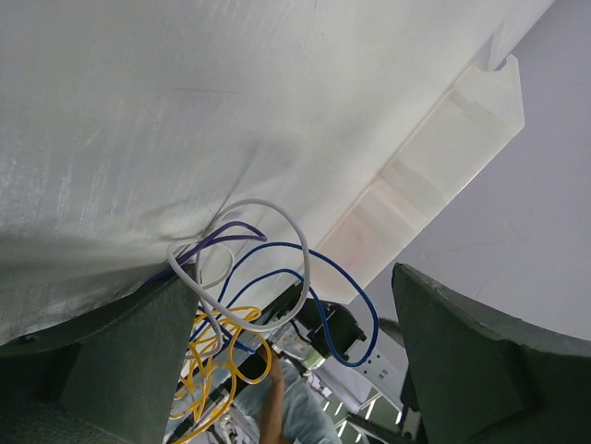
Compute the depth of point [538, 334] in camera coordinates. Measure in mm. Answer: around 75 mm
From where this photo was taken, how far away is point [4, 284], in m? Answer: around 0.071 m
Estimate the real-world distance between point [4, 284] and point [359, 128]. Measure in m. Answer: around 0.171 m
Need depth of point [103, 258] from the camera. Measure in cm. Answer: around 9.2 cm
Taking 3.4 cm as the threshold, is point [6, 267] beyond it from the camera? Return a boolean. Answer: true
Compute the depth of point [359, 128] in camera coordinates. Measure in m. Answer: around 0.199 m
